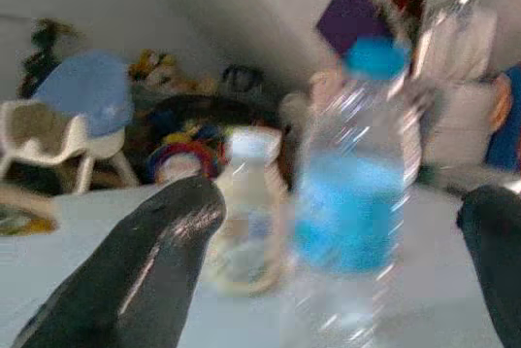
Looking at this picture, how long is the blue cap at (374, 57)?
Answer:
approximately 0.035 m
Distance of the blue cap at (374, 57) from the lens?
Answer:
approximately 0.213 m
